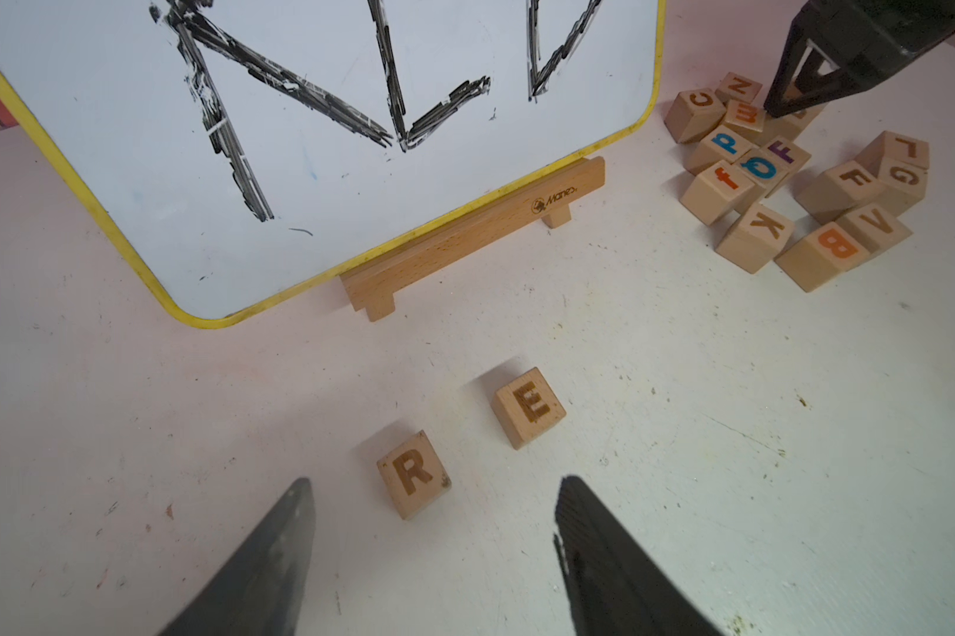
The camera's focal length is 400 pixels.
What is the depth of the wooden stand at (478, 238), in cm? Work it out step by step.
Real span ≈ 18.5 cm
Opposite edges: (351, 301), (604, 176)
Span in the image = √((604 - 351)² + (301 - 176)²) = 282 px
Depth = focal length × real span / span in the image = 400 × 18.5 / 282 = 26.2 cm
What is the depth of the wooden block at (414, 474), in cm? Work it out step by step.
Real span ≈ 2.9 cm
Opposite edges: (387, 489), (440, 461)
Span in the image = √((440 - 387)² + (489 - 461)²) = 60 px
Depth = focal length × real span / span in the image = 400 × 2.9 / 60 = 19.3 cm
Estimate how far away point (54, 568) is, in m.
0.212
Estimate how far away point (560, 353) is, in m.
0.262
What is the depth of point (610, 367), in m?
0.257
